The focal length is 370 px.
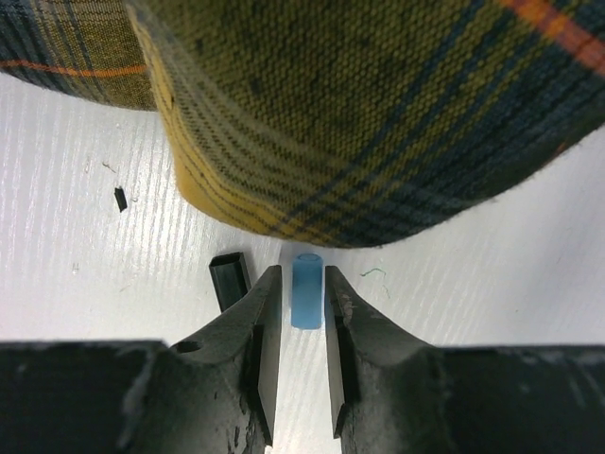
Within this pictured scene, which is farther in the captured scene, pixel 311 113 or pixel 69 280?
pixel 69 280

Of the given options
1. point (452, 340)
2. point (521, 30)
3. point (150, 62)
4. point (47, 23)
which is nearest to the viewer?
point (521, 30)

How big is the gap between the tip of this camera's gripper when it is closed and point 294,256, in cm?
1.0

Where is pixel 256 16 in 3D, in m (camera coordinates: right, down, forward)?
(-0.005, -0.018, 0.032)

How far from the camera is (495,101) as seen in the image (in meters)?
0.037

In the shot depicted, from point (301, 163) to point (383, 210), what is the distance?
0.57 inches

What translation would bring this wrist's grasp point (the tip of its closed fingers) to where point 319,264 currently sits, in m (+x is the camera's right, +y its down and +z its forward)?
(0.007, -0.004, 0.003)

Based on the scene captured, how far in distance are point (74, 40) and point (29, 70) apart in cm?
2.1

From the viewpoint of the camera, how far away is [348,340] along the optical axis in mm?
79

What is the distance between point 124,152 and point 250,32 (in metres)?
0.126

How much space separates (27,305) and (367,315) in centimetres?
14.6

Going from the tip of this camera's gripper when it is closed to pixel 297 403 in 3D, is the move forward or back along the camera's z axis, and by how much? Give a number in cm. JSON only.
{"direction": "forward", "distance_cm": 2.6}

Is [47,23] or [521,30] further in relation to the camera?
[47,23]

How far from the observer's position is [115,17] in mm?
90

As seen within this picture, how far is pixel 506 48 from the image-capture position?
0.108ft

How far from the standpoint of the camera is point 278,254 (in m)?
0.155

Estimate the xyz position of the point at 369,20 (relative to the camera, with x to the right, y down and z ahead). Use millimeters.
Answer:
(5, -18, 32)

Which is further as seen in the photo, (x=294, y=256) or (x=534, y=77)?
(x=294, y=256)

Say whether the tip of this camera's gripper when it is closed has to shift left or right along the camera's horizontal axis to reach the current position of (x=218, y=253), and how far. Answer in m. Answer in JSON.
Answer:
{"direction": "left", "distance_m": 0.035}

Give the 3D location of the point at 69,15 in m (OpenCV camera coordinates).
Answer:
(-0.058, -0.051, 0.089)

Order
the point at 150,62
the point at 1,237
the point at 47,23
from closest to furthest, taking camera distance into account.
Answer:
the point at 150,62 → the point at 47,23 → the point at 1,237

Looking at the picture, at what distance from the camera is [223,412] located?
0.181ft

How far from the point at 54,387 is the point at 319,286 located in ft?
0.411

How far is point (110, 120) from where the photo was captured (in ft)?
0.449

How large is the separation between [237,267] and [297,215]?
9.3 cm

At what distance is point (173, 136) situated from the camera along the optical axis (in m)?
0.061

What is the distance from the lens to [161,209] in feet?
0.482
